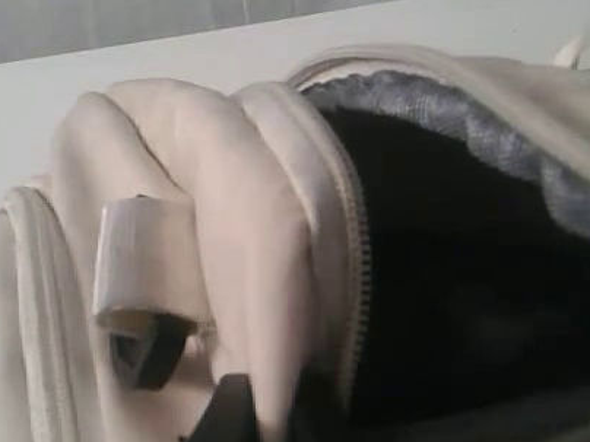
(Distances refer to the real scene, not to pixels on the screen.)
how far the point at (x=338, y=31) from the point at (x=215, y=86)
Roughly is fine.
13 cm.

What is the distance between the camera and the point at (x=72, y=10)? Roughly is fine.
69 cm.

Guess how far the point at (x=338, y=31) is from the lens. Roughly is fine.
66 cm.

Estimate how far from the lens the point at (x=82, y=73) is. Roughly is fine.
63 cm.

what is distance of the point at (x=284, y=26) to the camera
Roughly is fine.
67 cm.

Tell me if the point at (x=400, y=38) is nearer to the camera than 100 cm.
Yes.

